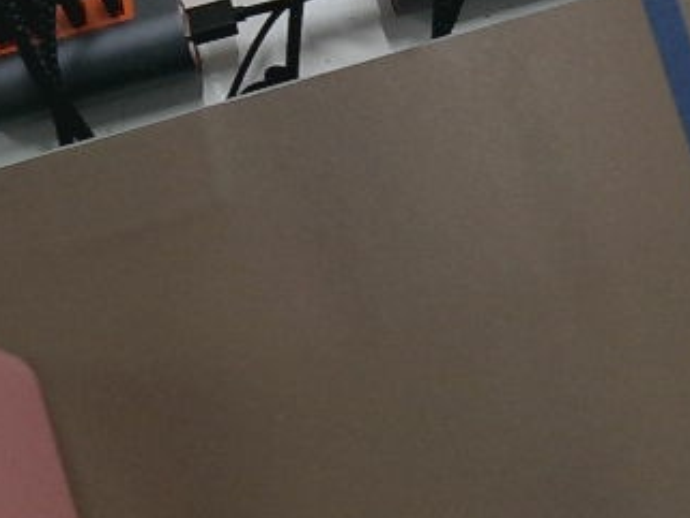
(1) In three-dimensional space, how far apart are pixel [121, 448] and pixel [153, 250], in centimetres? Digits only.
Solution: 5.7
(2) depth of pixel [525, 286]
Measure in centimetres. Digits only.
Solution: 28.2
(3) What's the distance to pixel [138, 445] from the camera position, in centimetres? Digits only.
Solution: 28.0
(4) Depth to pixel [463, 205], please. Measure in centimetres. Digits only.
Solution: 28.6
